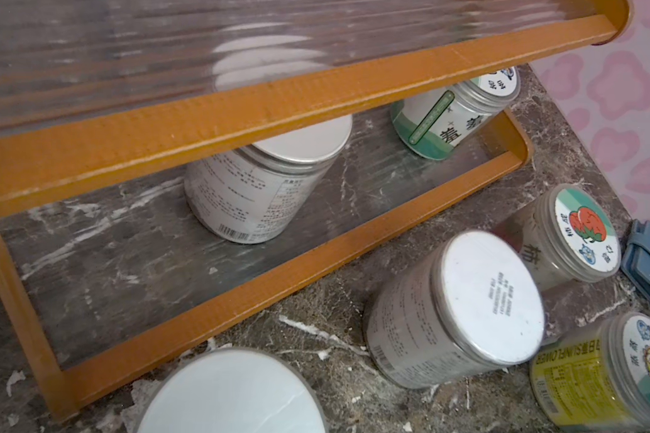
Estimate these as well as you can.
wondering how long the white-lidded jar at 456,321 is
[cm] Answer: Approx. 12.3 cm.
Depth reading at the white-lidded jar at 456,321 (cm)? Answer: Approx. 25.3 cm.
